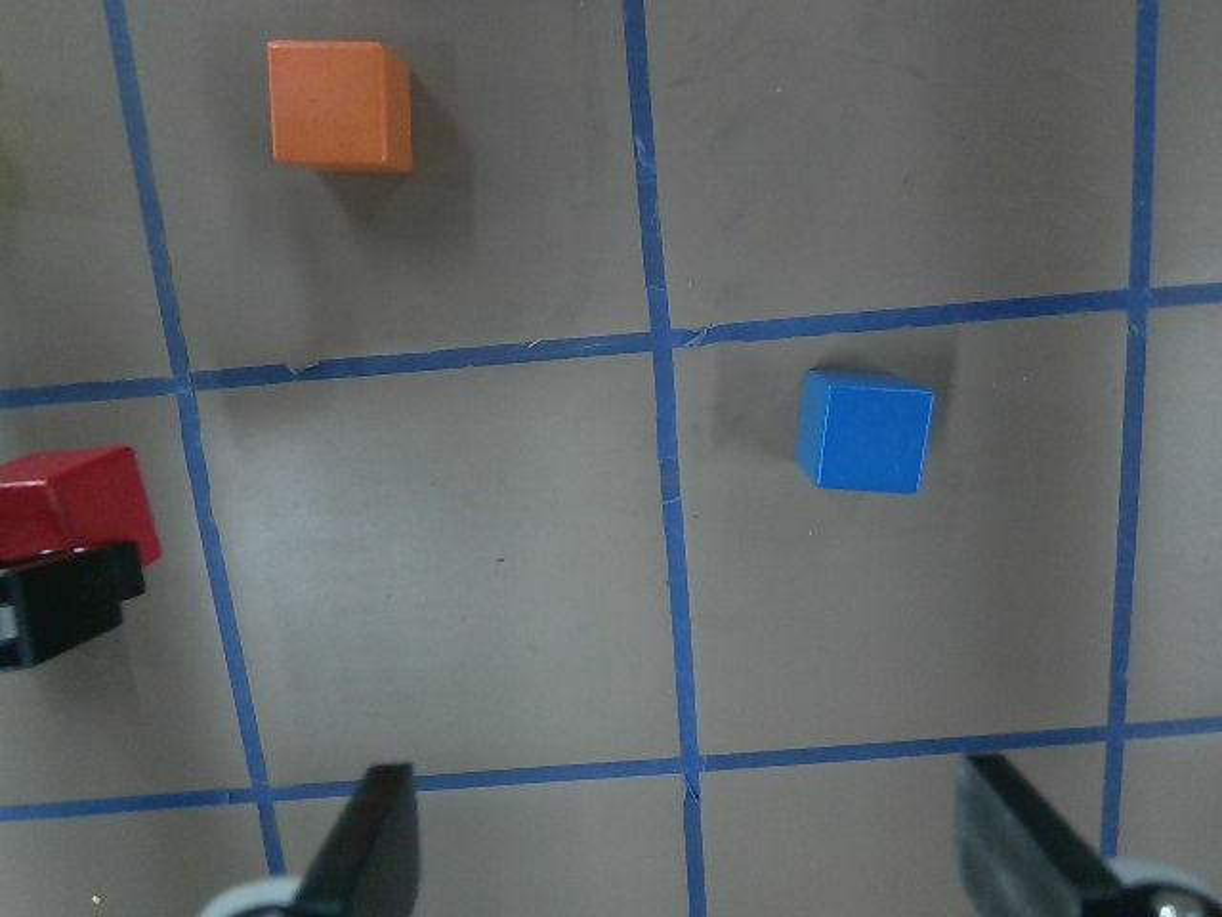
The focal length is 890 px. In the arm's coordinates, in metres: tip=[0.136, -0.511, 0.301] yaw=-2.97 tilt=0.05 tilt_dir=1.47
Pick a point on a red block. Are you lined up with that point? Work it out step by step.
Red block: at (79, 497)
Where the gripper would land: (647, 474)
Gap right in the image ≈ -0.229 m
Gap up in the image ≈ 0.015 m, after correcting for the viewing angle (in raw pixels, the point is below the landing spot)
Image right, in the arm's axes = (cos(yaw), sin(yaw)) = (cos(-2.97), sin(-2.97)) = (-0.985, -0.171)
Image up, in the arm's axes = (-sin(yaw), cos(yaw)) = (0.171, -0.985)
Move = gap right × image right + gap up × image up = -0.229 × (-0.985, -0.171) + 0.015 × (0.171, -0.985) = (0.228, 0.024) m
Goal = tip + move = (0.136, -0.511) + (0.228, 0.024) = (0.364, -0.487) m
Distance to move = √(0.228² + 0.024²) = 0.229 m
Lined up (within 0.02 m)? 0.229 ≥ 0.02, so no
